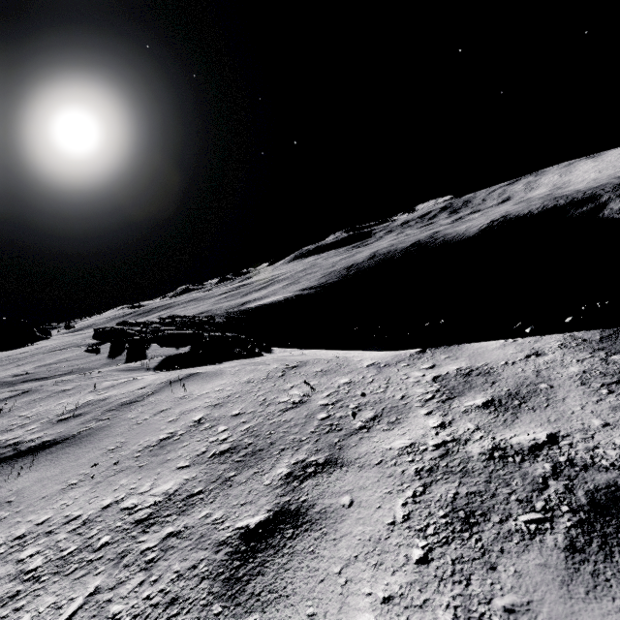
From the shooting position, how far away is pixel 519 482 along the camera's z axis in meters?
1.11

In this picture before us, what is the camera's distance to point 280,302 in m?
60.9

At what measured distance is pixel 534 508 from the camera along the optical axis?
1.00 metres

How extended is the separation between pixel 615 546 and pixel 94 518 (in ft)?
6.85

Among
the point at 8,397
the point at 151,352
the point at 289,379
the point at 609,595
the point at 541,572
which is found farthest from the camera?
the point at 151,352

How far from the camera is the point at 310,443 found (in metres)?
1.77

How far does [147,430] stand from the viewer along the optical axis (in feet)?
8.30

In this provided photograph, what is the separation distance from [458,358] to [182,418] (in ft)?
7.56

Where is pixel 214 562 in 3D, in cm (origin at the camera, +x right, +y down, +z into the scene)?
(-34, 90, 110)

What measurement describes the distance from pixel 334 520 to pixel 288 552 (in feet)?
0.64

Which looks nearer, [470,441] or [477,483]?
[477,483]

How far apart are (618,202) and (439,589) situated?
84851 millimetres

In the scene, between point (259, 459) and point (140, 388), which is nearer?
point (259, 459)

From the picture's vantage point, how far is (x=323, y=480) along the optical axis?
4.63 ft

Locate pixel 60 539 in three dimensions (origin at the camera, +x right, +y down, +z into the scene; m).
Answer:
(-1.19, 1.09, 1.47)

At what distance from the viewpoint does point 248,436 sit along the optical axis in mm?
2029

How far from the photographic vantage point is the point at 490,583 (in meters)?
0.81

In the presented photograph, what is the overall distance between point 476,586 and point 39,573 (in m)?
1.65

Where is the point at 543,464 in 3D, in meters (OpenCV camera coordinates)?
(0.88, 0.58, 1.17)

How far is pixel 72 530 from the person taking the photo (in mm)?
1519

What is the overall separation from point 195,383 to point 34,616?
98.6 inches

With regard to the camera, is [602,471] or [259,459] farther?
[259,459]

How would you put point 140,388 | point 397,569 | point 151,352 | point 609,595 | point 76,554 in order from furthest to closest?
1. point 151,352
2. point 140,388
3. point 76,554
4. point 397,569
5. point 609,595
